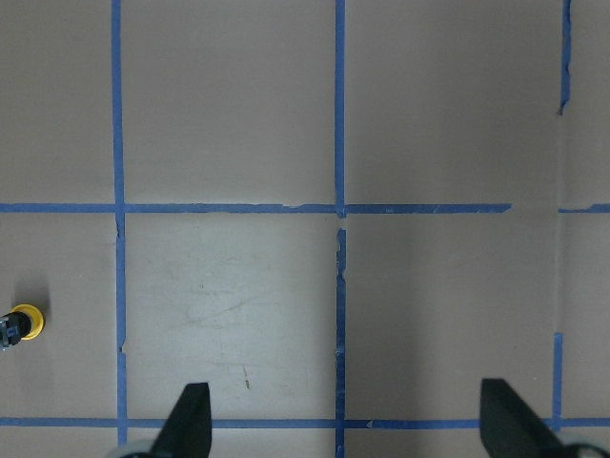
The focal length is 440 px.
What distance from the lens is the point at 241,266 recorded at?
0.485 meters

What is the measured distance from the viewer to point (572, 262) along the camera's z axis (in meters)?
0.485

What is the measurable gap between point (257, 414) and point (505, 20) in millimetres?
508

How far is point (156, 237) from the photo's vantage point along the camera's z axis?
48.3 cm

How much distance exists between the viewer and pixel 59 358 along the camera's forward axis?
48.8 centimetres

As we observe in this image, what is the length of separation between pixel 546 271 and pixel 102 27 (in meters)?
0.550

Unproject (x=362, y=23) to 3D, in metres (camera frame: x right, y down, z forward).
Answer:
(0.059, -0.223, 0.475)

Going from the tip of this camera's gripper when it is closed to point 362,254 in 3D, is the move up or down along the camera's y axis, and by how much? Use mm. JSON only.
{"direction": "up", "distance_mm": 32}

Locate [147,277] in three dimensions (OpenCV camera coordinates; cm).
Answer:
(-17.6, 5.1, 48.5)

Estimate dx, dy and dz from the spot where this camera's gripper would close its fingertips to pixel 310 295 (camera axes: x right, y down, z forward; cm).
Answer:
(-1.0, 1.3, 32.6)

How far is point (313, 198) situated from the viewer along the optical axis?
48.2cm

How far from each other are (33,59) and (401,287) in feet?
1.540

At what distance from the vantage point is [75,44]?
0.474 m

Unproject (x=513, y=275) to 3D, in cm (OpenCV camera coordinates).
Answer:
(22.6, 4.9, 48.6)

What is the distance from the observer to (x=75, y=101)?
0.477 m

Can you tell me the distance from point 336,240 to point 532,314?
231mm

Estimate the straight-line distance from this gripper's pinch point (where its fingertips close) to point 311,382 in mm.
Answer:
348

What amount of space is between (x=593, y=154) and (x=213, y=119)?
415mm

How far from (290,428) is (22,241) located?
0.360 metres

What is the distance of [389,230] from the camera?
0.483m

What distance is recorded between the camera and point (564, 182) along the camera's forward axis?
482 mm

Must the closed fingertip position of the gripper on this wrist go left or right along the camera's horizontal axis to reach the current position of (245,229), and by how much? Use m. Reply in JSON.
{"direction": "left", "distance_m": 0.080}
